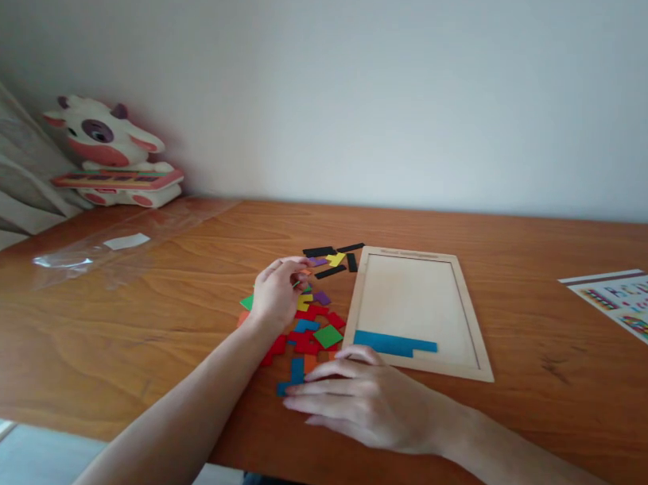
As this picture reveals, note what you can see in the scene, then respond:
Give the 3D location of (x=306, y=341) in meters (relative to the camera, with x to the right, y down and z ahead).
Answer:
(-0.022, 0.174, 0.331)

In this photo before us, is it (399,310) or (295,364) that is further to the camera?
(399,310)

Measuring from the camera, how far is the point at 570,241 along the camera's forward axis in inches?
19.82

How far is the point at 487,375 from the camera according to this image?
0.29 meters

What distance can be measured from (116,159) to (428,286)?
0.80 meters

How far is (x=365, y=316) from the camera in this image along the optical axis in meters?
0.36

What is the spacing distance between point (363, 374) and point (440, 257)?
307 millimetres

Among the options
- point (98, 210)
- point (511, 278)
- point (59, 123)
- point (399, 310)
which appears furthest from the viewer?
point (98, 210)

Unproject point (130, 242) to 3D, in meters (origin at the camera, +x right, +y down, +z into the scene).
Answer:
(-0.418, -0.002, 0.548)

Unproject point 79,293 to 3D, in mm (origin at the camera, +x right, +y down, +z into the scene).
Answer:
(-411, 113, 431)

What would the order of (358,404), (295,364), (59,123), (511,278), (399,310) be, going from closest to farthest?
(358,404), (295,364), (399,310), (511,278), (59,123)

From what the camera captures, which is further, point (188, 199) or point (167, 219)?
point (188, 199)

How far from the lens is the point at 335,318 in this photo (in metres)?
0.36

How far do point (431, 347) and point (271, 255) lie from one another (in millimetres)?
331

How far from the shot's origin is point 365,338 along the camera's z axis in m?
0.33

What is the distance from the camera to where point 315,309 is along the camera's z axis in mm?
376

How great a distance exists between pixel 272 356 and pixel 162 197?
0.61m

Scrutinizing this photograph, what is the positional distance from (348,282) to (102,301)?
40.2 cm

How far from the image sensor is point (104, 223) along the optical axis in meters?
0.64

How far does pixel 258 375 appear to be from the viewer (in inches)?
11.94

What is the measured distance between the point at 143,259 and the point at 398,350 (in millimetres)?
501

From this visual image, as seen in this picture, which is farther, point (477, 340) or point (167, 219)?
point (167, 219)

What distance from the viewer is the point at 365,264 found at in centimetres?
45.6
